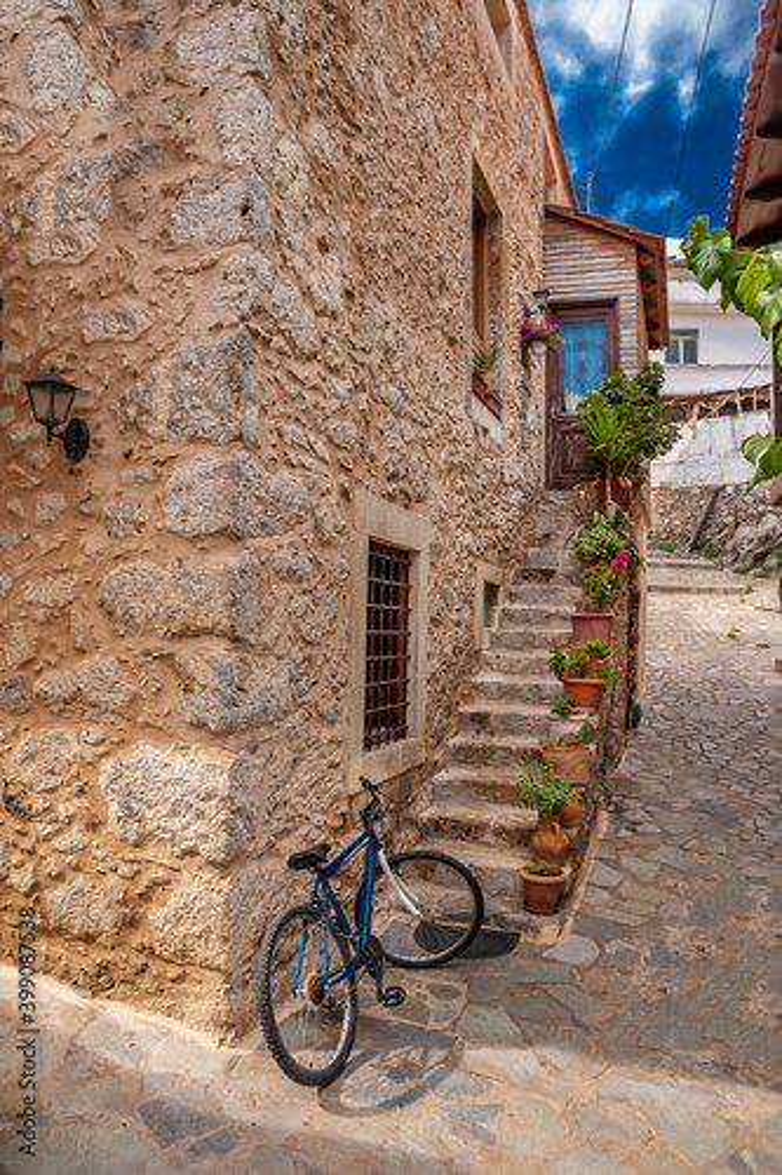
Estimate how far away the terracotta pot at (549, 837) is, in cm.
438.3
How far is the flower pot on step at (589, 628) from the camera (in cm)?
635.9
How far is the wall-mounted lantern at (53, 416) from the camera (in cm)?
297.1
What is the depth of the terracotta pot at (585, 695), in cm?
564.5
